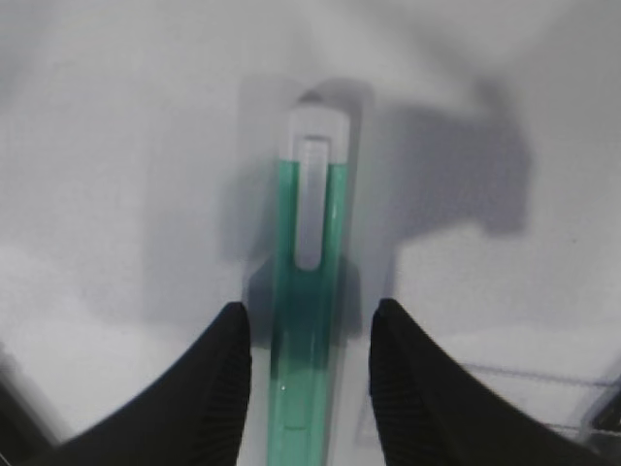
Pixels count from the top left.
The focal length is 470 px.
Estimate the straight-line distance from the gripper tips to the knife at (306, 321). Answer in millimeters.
About 7 mm straight-line.

